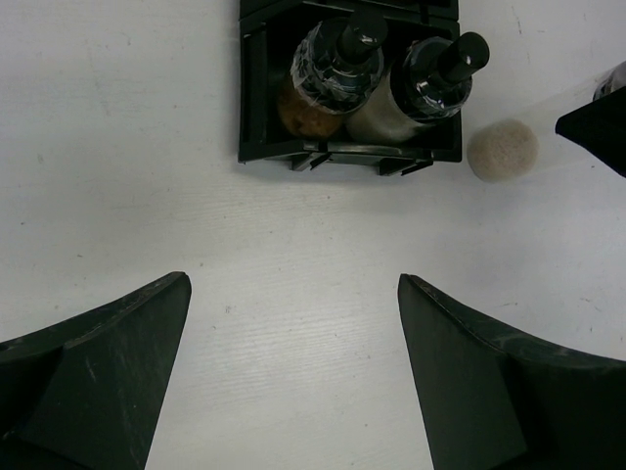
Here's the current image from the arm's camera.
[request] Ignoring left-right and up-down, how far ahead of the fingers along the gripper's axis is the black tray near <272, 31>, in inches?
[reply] around 9.9 inches
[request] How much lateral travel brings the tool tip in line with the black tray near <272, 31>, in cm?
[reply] left: 2.4 centimeters
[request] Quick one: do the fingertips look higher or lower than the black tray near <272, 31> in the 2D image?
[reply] lower
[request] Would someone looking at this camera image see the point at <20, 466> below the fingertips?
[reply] yes
